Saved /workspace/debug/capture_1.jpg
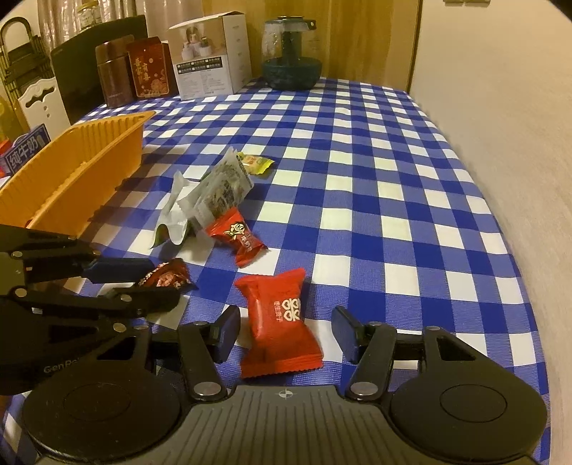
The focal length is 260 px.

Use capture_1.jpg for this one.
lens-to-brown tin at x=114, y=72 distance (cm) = 46.3
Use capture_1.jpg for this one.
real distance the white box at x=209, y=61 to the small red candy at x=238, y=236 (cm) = 45.5
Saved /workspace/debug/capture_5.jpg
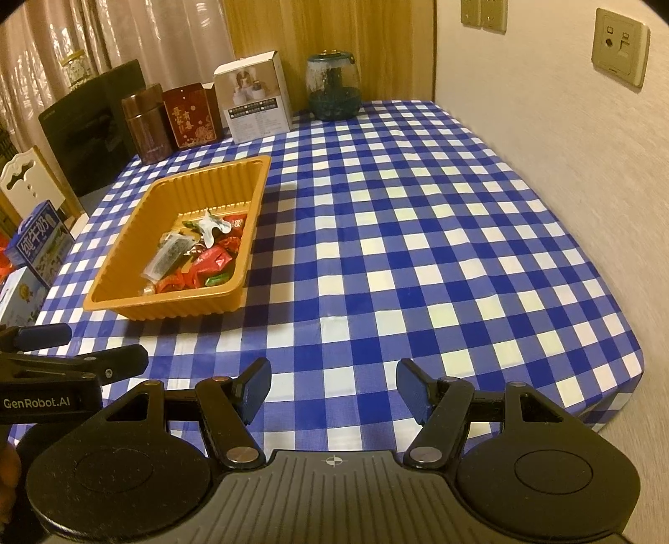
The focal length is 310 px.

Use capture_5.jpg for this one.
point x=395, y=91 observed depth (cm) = 70.6
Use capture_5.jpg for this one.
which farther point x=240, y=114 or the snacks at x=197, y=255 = point x=240, y=114
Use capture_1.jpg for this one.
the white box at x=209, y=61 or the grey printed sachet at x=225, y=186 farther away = white box
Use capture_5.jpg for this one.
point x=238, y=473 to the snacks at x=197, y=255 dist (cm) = 38.2
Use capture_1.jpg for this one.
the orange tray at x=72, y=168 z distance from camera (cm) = 32.6
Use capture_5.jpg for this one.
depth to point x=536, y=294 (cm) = 30.5
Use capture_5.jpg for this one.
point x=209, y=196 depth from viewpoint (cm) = 46.4
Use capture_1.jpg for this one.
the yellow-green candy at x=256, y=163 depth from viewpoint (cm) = 28.1
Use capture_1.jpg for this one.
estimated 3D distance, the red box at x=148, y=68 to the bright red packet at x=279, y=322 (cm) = 66.2
